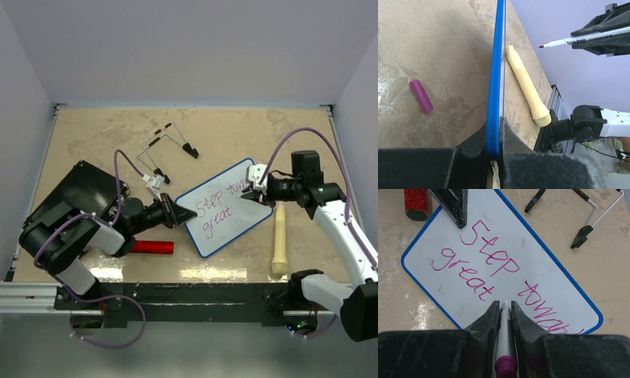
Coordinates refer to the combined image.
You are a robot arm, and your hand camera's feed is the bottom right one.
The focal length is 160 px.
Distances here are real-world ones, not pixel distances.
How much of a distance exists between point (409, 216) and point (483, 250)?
179 millimetres

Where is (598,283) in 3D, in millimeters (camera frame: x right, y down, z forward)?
(239, -7, 401)

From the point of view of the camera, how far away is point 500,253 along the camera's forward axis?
0.236 meters

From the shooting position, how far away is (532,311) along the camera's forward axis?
252 millimetres

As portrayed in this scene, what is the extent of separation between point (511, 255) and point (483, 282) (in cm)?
6.4

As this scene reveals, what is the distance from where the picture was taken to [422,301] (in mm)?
288

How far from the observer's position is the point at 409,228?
1.003 feet

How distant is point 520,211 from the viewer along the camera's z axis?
38.0 cm

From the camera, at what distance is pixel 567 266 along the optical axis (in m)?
0.386

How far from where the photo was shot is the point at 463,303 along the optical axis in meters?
0.275

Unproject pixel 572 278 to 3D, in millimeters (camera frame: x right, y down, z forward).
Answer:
(96, -11, 228)

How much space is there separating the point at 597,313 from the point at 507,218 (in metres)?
0.195

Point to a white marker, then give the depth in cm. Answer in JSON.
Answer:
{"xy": [504, 334], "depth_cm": 9.3}

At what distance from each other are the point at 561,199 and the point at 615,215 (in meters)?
0.186

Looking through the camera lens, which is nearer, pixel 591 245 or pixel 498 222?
pixel 498 222

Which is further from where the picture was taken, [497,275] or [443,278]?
[443,278]

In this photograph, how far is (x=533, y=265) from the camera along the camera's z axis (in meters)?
0.228

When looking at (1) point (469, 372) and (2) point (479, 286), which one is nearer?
(1) point (469, 372)
